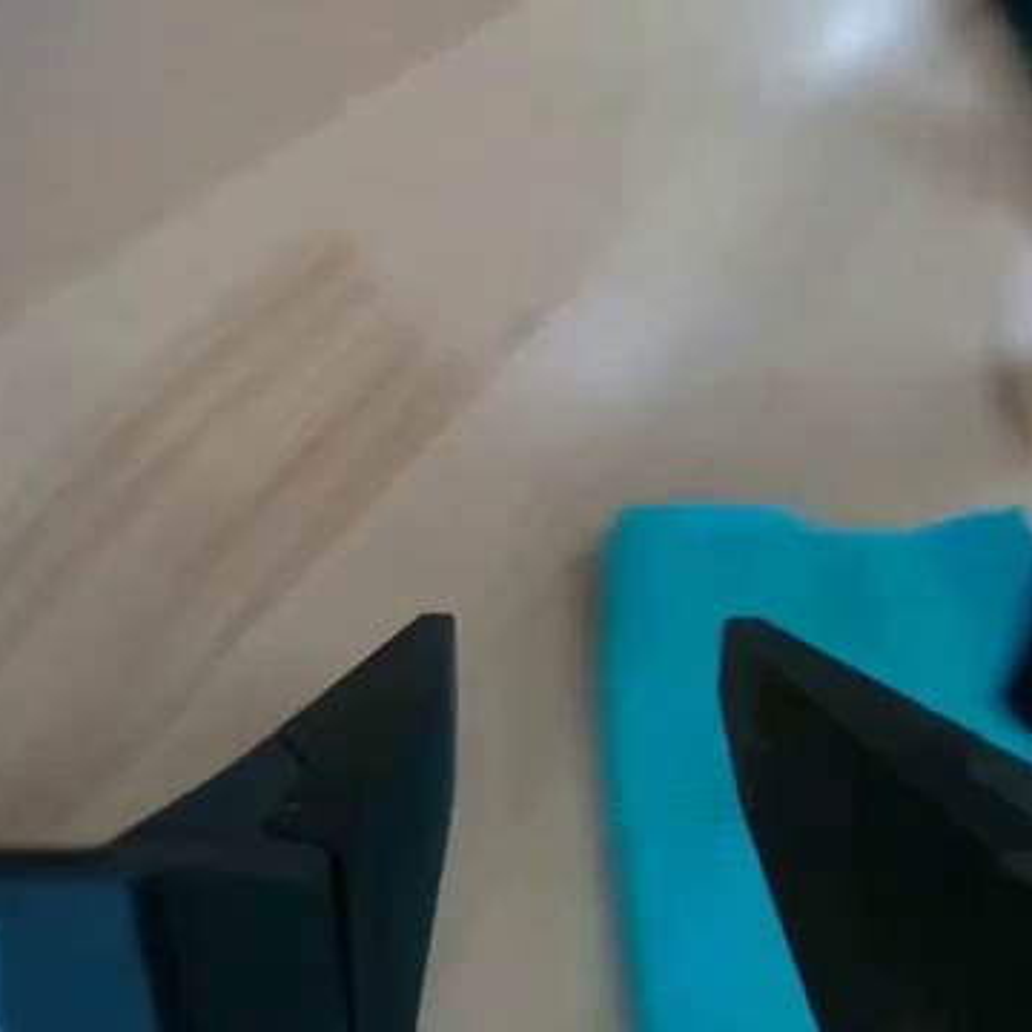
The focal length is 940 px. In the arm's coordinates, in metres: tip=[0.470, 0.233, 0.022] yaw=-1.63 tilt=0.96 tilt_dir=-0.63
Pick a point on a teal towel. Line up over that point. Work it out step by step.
Teal towel: pixel (907, 600)
Spot straight below the gripper: (440, 706)
Error right in the picture ≈ 0.106 m
Error up in the picture ≈ 0.032 m
Picture right, in the arm's axes = (cos(yaw), sin(yaw)) = (cos(-1.63), sin(-1.63)) = (-0.059, -0.998)
Picture up, in the arm's axes = (-sin(yaw), cos(yaw)) = (0.998, -0.059)
Move = error right × picture right + error up × picture up = 0.106 × (-0.059, -0.998) + 0.032 × (0.998, -0.059) = (0.026, -0.108) m
Target = tip + move = (0.470, 0.233) + (0.026, -0.108) = (0.496, 0.125) m
Length of the move = √(0.026² + (-0.108)²) = 0.111 m
Lined up already (within 0.02 m)? 0.111 ≥ 0.02, so no
